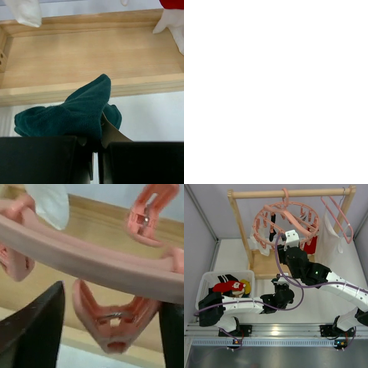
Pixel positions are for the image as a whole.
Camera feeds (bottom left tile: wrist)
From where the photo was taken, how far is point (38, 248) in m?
0.101

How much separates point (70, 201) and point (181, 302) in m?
0.480

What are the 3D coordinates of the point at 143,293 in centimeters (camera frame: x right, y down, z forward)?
(1.6, 0.6, 10.3)

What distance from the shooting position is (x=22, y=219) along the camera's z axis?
0.348ft

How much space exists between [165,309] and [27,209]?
62mm

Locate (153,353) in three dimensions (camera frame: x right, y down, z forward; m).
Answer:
(0.084, 0.104, 0.452)

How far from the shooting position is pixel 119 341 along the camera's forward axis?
0.139 m

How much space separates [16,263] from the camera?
136mm

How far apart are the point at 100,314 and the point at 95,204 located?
1.445 feet

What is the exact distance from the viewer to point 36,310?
0.358ft

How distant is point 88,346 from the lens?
0.476 metres

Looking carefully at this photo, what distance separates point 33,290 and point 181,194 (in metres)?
0.337

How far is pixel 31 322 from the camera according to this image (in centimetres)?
9.9

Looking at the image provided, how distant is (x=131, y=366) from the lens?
19.47 inches
